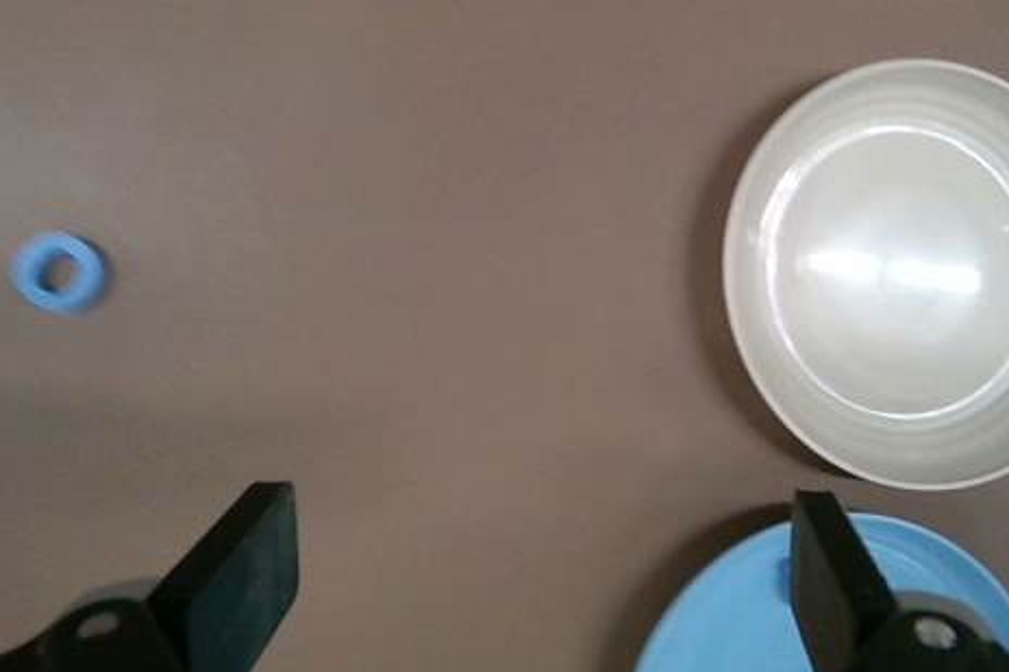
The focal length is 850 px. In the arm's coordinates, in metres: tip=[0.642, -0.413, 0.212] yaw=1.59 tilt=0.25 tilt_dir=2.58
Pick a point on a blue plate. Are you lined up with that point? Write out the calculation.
Blue plate: at (725, 660)
Spot straight below the gripper: (511, 409)
Gap right in the picture ≈ 0.092 m
Gap up in the picture ≈ -0.112 m
Picture right, in the arm's axes = (cos(yaw), sin(yaw)) = (cos(1.59), sin(1.59)) = (-0.019, 1.000)
Picture up, in the arm's axes = (-sin(yaw), cos(yaw)) = (-1.000, -0.019)
Move = gap right × picture right + gap up × picture up = 0.092 × (-0.019, 1.000) + (-0.112) × (-1.000, -0.019) = (0.110, 0.094) m
Target = tip + move = (0.642, -0.413) + (0.110, 0.094) = (0.752, -0.319) m
Length of the move = √(0.110² + 0.094²) = 0.145 m
Lined up (within 0.02 m)? 0.145 ≥ 0.02, so no
